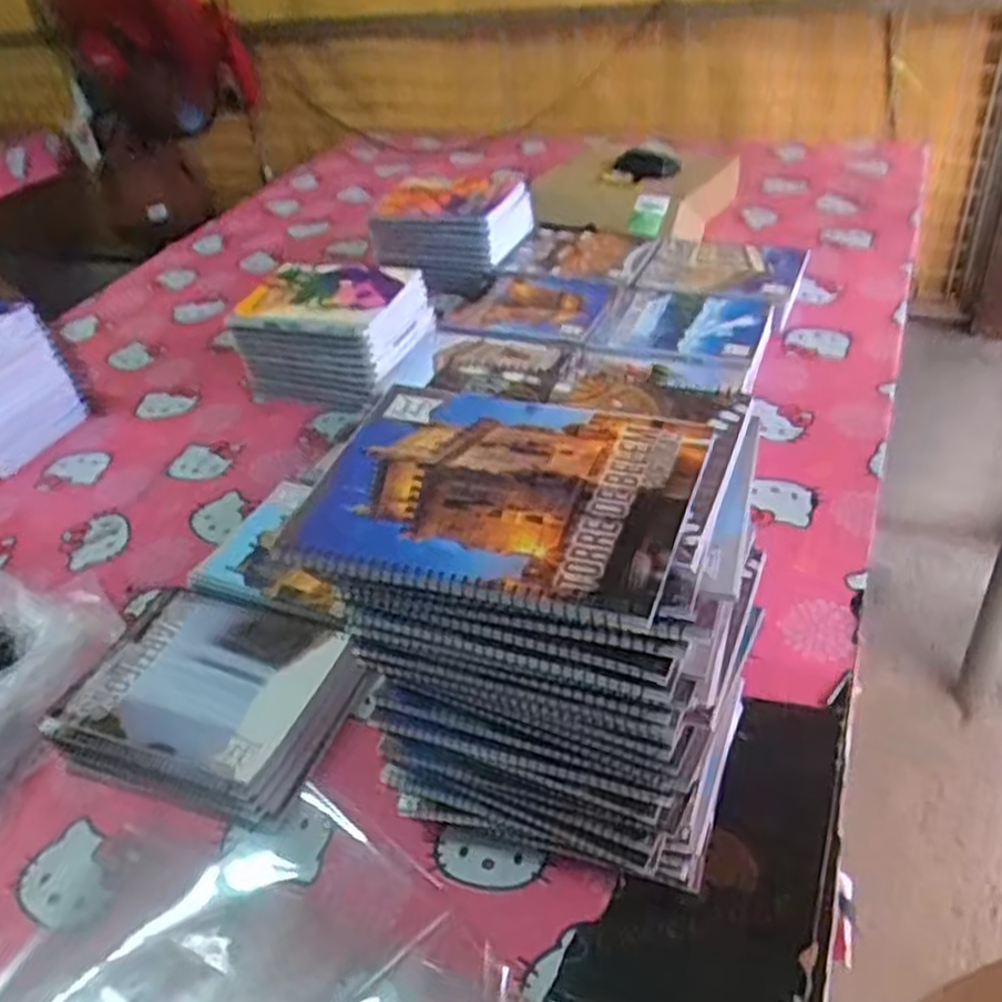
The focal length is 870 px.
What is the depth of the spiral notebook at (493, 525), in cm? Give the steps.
Edges: (328, 469), (680, 530)
Real span ≈ 18.7 cm
Span in the image = sqrt((680 - 328)^2 + (530 - 469)^2) = 357 px
Distance from the camera = focal length * real span / span in the image = 870 * 18.7 / 357 = 45.6 cm
